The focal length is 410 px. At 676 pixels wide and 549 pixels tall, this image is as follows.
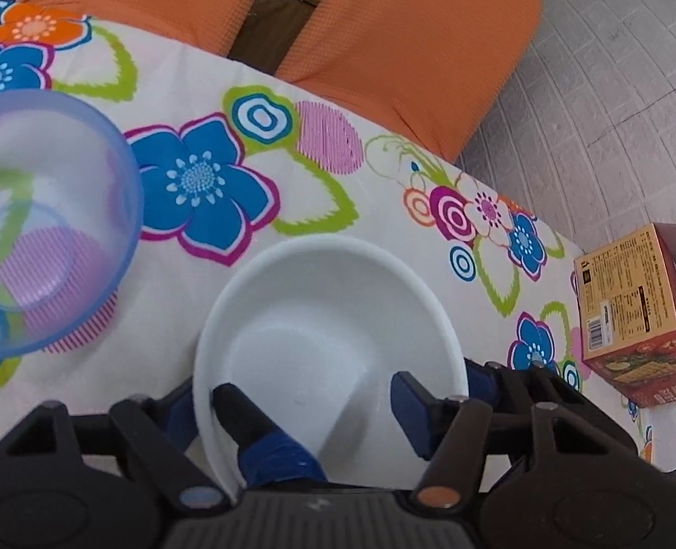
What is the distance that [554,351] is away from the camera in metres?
0.317

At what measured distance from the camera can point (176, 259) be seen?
16.7cm

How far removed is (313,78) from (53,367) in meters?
0.619

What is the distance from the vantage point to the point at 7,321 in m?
0.116

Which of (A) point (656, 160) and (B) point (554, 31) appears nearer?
(A) point (656, 160)

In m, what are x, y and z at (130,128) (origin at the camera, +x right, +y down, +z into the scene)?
(-0.103, -0.074, 0.174)

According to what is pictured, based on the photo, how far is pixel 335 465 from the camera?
6.12 inches

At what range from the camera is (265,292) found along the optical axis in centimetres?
14.7

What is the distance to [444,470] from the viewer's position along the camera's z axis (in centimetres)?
6.9

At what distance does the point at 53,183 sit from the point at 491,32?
2.346 feet

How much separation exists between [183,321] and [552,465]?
5.65 inches

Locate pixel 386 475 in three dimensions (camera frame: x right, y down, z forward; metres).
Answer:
(0.020, 0.082, 0.151)

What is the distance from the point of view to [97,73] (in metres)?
0.171

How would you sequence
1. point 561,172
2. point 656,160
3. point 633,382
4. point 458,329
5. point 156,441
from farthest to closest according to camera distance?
point 561,172
point 656,160
point 633,382
point 458,329
point 156,441

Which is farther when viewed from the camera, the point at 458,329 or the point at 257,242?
the point at 458,329

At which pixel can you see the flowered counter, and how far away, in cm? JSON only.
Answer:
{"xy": [179, 83], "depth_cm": 19.9}

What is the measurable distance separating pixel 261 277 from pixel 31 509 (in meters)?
0.106

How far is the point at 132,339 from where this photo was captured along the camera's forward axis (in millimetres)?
145
